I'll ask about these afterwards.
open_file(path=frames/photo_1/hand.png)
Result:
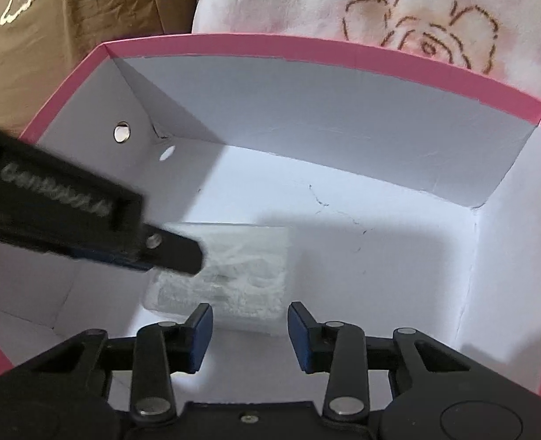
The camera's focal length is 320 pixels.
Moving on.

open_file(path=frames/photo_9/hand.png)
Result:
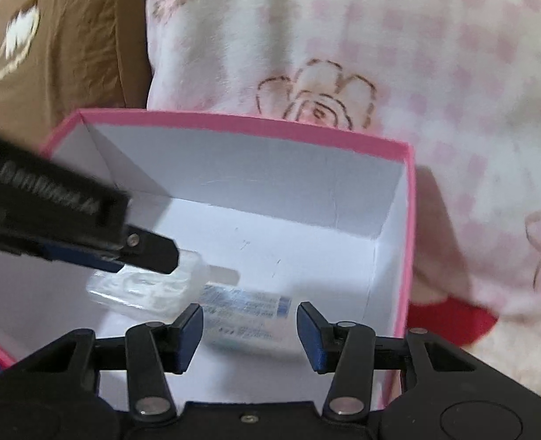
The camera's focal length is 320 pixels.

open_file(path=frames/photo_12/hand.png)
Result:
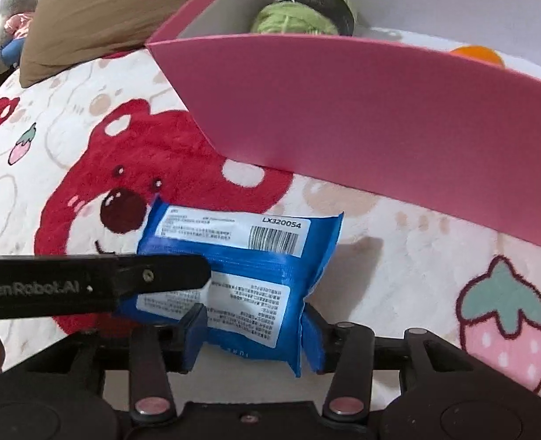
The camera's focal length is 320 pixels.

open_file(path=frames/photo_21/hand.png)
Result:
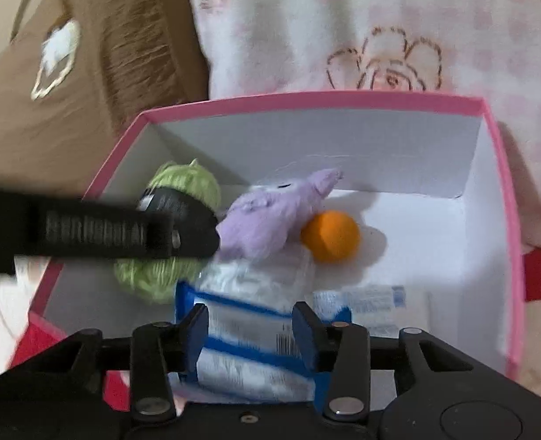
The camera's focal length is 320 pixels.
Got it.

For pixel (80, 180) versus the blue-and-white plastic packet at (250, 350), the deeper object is pixel (80, 180).
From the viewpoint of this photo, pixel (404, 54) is 20.2 centimetres away.
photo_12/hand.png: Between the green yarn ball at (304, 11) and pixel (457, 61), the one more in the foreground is pixel (457, 61).
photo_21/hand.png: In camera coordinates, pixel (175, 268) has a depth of 23.7 centimetres.
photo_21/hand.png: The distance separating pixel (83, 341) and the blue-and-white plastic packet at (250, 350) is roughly 13.2 centimetres.
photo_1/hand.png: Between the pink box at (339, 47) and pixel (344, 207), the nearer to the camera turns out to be the pink box at (339, 47).
